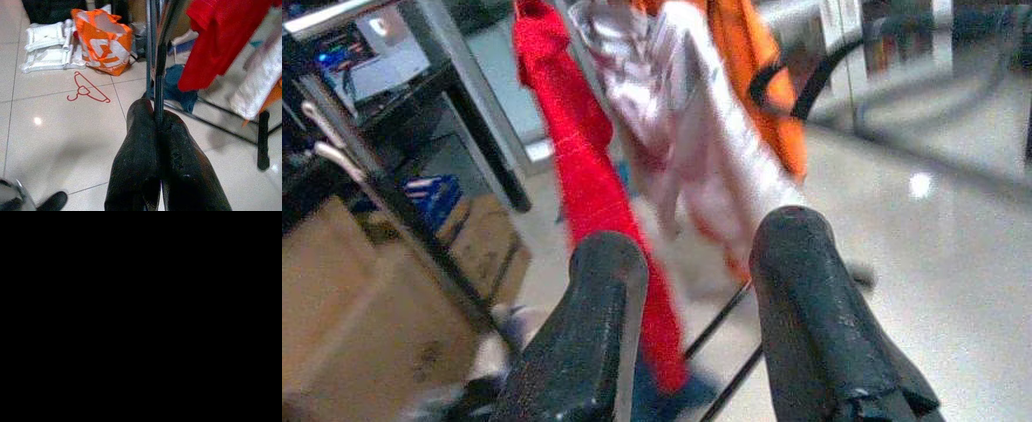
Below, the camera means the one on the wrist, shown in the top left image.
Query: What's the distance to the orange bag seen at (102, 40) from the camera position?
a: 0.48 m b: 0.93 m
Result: b: 0.93 m
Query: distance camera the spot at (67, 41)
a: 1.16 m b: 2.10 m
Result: a: 1.16 m
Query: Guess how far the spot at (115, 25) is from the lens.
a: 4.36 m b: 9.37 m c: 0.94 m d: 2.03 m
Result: c: 0.94 m
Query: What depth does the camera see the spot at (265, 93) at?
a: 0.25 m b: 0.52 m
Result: b: 0.52 m
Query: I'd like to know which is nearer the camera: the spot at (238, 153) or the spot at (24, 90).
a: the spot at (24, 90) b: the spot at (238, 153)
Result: b: the spot at (238, 153)
